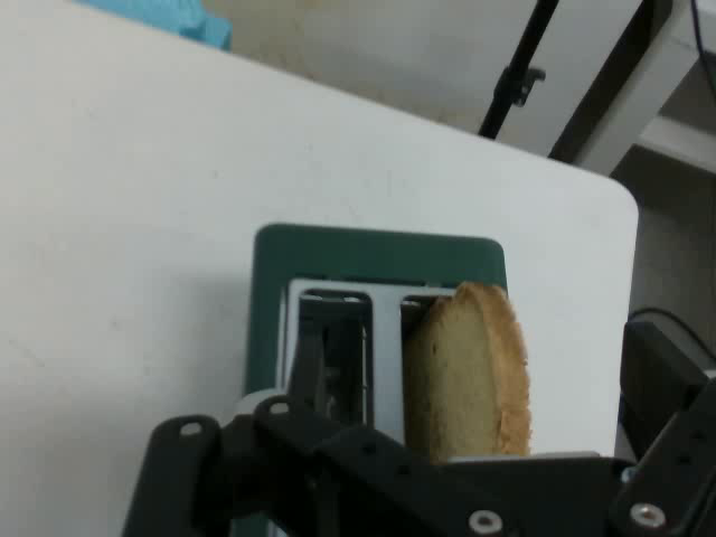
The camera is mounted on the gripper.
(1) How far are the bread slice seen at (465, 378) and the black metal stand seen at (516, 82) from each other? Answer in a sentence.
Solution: A straight line from the bread slice seen at (465, 378) to the black metal stand seen at (516, 82) would be 0.540 metres long.
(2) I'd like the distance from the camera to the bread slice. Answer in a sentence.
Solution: The depth of the bread slice is 0.289 metres.
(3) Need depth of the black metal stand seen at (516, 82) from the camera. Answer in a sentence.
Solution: From the viewpoint of this photo, the black metal stand seen at (516, 82) is 0.749 metres away.
